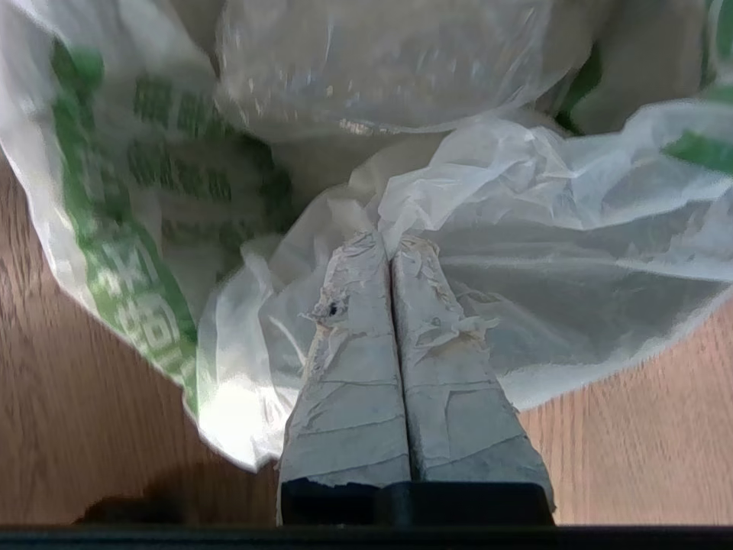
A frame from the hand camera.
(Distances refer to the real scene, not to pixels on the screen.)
Straight-line distance, the point at x=247, y=510 to the point at x=610, y=410? Reply in plain English.
Answer: My estimate is 0.346 meters.
What's the depth to the point at x=712, y=500? Reply in plain English.
Answer: Depth: 0.429 meters.
Estimate how far from the lens the point at x=259, y=489 is. Reply in plain English.
Answer: About 0.466 meters.
From where this photo was taken, how far away is the point at x=610, y=410? Reply in plain English.
Answer: It's 0.424 meters away.
